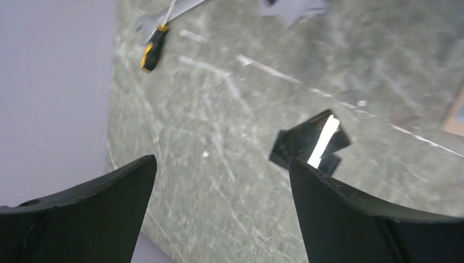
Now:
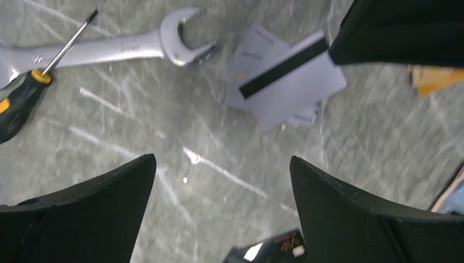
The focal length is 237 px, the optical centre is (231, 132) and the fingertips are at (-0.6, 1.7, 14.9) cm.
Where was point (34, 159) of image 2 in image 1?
[165, 81]
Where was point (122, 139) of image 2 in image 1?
[205, 57]
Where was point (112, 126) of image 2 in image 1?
[199, 50]
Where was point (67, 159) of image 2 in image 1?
[178, 77]
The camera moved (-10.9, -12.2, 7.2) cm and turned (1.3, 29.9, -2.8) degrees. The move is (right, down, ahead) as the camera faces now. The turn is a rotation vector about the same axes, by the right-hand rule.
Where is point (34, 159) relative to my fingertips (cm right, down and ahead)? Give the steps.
In image 1: (165, 81)
Lens distortion: small
With the camera's turn undone = (165, 81) rotated by (-1.3, -29.9, 2.8) degrees = (-5, 61)
Shift in y = 61 - 159 = -98 px
Pixels from centre = 61 - 132 = -71 px
Depth = (focal length × move down - pixels from centre × move ahead) / shift = (237 × (-12.2) - (-71) × 7.2) / (-98) = (-2891.4 - (-511.2)) / (-98) = -2380.2 / (-98) = 24.3 cm
Right of the camera ≈ -20.5 cm
Down from the camera ≈ 2.8 cm
Offset = (right, down, depth) - fingertips = (-20.5, 2.8, 24.3) - (-0.6, 1.7, 14.9) = (-19.9, 1.1, 9.4) cm
Between the fingers? no
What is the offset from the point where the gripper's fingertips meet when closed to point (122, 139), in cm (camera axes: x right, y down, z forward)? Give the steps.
In image 1: (205, 57)
Lens distortion: small
With the camera's turn undone = (205, 57) rotated by (-1.3, -29.9, 2.8) degrees = (64, 42)
Shift in y = 42 - 139 = -97 px
Pixels from centre = 42 - 132 = -90 px
Depth = (focal length × move down - pixels from centre × move ahead) / shift = (237 × (-12.2) - (-90) × 7.2) / (-97) = (-2891.4 - (-648)) / (-97) = -2243.4 / (-97) = 23.1 cm
Right of the camera = (x - centre x) × depth / focal length = (122 - 231) × 23.1 / 237 = -10.6 cm
Down from the camera = (y - centre y) × depth / focal length = (139 - 132) × 23.1 / 237 = 0.7 cm
Offset = (right, down, depth) - fingertips = (-10.6, 0.7, 23.1) - (-0.6, 1.7, 14.9) = (-10.0, -1.0, 8.2) cm
Between the fingers? no
